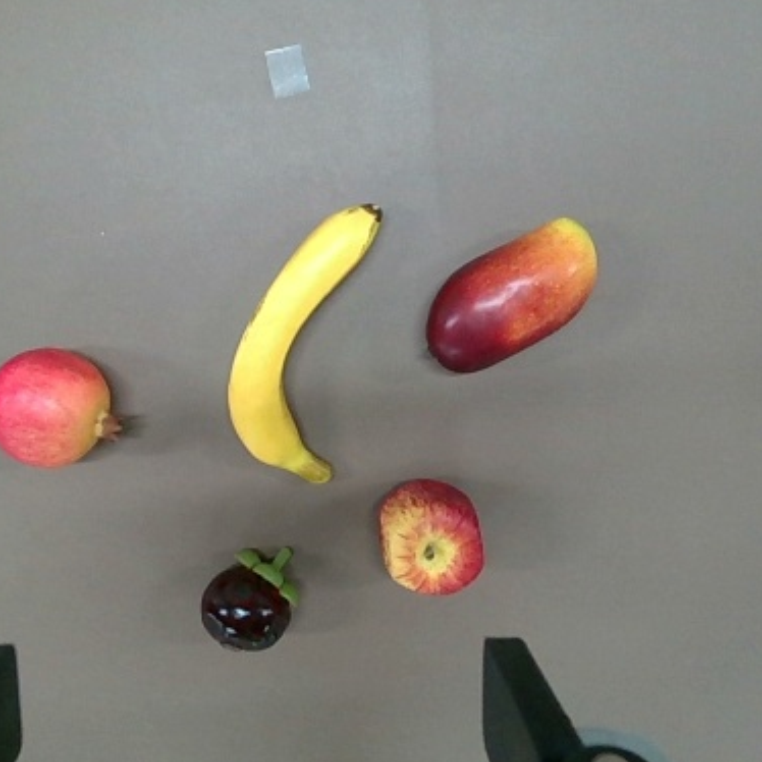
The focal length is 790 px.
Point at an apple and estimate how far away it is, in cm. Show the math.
Position in the image: (432, 538)
Edges: (422, 479), (439, 594)
Span in the image = sqrt((439 - 422)^2 + (594 - 479)^2) = 116 px
True span: about 7.3 cm
Depth = focal length * true span / span in the image = 790 * 7.3 / 116 = 49.7 cm
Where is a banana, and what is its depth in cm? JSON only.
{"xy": [284, 343], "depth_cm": 50.9}
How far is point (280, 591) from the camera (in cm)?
53.3
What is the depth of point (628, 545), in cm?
55.5
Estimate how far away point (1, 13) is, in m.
0.51
